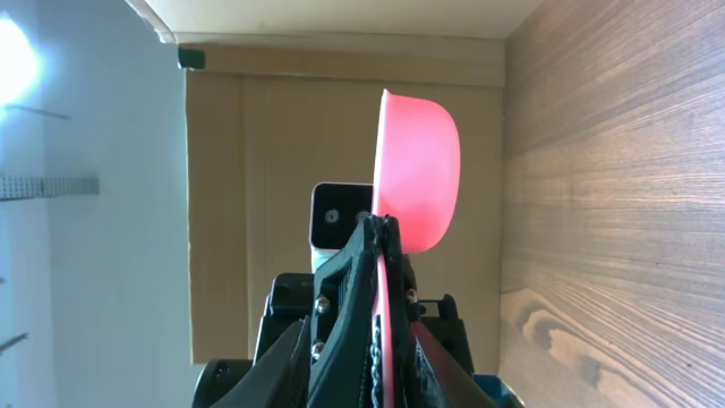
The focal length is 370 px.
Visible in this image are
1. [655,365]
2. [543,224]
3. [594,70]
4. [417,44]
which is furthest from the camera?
[417,44]

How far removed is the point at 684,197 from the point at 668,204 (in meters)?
0.020

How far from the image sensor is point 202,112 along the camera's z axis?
2.747ft

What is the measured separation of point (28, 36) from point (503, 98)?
2.947m

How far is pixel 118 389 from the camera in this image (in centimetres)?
249.4

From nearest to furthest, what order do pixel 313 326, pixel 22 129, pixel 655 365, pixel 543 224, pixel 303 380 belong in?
pixel 303 380, pixel 313 326, pixel 655 365, pixel 543 224, pixel 22 129

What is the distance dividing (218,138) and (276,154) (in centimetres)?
14.0

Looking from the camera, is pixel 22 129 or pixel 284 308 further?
pixel 22 129

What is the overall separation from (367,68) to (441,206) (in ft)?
2.468

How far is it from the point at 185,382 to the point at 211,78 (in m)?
2.420

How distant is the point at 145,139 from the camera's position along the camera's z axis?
7.872 feet

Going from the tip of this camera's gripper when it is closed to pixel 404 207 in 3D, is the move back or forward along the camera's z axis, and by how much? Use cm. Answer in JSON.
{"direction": "forward", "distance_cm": 4.8}

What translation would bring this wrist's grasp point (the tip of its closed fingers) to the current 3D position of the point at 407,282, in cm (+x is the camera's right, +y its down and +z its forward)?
(2.1, -0.1, 6.4)

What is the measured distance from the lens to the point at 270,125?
84.8cm

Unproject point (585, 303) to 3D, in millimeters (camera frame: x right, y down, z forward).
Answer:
(350, 154, 563)

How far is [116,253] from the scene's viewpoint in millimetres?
2434

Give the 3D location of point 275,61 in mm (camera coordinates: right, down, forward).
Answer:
(-187, -319, 824)

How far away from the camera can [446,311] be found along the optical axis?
0.196 m

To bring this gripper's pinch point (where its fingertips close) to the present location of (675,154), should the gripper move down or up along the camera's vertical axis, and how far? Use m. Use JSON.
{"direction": "up", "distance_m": 0.090}

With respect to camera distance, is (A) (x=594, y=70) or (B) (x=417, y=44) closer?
(A) (x=594, y=70)

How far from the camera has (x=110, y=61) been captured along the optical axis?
2.359m

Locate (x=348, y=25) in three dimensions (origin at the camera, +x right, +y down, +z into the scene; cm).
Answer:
(-2.1, -36.6, 75.3)

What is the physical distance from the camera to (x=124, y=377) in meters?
2.491

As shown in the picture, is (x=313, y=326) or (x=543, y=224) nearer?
(x=313, y=326)

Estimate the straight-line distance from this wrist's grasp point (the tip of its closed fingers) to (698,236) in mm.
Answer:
459

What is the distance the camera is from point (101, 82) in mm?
2364

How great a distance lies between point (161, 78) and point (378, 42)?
82.65 inches
